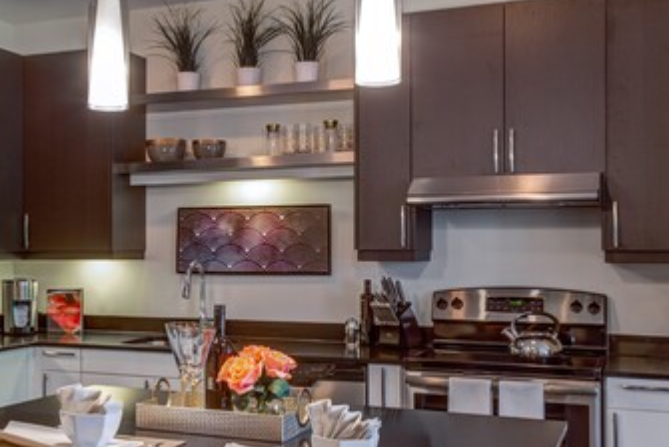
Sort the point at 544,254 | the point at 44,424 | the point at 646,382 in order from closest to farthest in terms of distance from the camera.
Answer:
1. the point at 44,424
2. the point at 646,382
3. the point at 544,254

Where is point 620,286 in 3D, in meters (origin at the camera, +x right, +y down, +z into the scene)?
(1.23, 0.28, 4.04)

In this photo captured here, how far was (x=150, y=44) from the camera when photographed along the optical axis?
4.82 m

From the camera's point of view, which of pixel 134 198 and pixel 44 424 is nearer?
pixel 44 424

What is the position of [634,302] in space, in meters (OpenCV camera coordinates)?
(1.28, 0.34, 4.02)

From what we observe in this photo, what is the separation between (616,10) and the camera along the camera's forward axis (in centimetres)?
373

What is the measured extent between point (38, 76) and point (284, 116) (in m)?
1.34

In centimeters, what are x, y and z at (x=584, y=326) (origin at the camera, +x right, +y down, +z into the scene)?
(107, 45, 401)

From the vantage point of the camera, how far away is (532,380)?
3504mm

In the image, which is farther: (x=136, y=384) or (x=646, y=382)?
(x=136, y=384)

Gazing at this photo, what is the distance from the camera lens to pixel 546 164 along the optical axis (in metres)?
3.80

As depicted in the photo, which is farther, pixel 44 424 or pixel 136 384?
pixel 136 384

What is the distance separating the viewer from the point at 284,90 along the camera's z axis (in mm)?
4290

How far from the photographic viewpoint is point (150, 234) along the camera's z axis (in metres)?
4.81

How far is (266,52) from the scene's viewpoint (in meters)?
4.61

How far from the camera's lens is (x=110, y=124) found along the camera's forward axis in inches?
177

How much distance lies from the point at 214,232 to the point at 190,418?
2486 millimetres

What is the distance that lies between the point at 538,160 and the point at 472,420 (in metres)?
1.68

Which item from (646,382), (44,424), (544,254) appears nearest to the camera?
(44,424)

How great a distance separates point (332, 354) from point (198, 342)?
162 centimetres

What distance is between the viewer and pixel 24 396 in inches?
168

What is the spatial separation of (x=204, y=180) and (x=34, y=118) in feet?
3.22

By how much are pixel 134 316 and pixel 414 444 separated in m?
2.98
